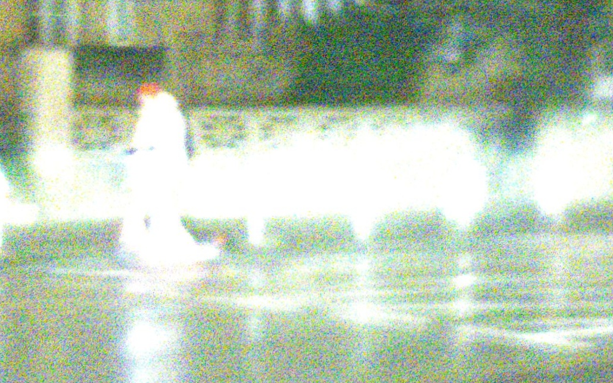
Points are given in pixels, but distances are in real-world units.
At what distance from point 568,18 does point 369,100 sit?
3.24 meters

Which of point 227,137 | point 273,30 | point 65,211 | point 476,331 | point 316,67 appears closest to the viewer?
point 476,331

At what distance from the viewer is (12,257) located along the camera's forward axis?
19.9 m

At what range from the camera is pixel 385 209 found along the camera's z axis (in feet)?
87.0

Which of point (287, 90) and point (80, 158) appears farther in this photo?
point (287, 90)

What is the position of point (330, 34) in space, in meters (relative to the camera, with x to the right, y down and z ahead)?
(0.36, -2.31, 30.25)

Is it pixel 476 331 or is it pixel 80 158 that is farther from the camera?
pixel 80 158

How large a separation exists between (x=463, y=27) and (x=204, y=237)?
40.5 feet

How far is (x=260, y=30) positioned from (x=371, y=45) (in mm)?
3083

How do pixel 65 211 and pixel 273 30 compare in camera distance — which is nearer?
pixel 65 211

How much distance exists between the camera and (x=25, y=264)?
1977cm

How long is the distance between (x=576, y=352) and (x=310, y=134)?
13653 millimetres

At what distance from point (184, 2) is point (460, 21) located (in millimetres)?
4267

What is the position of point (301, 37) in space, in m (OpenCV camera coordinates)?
(-0.08, -2.05, 27.27)

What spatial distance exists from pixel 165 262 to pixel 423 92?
11.3m

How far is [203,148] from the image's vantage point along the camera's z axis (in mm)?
20198

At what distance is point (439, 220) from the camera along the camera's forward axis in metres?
23.4

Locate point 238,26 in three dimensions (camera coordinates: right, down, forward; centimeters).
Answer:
(-91, -219, 2725)

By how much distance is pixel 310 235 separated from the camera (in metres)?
22.2

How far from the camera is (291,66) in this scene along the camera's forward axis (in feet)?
89.3

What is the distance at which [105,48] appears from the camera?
1118 inches

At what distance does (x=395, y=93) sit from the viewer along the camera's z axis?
3008 centimetres

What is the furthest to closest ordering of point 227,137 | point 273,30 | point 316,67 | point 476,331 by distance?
point 316,67 → point 273,30 → point 227,137 → point 476,331
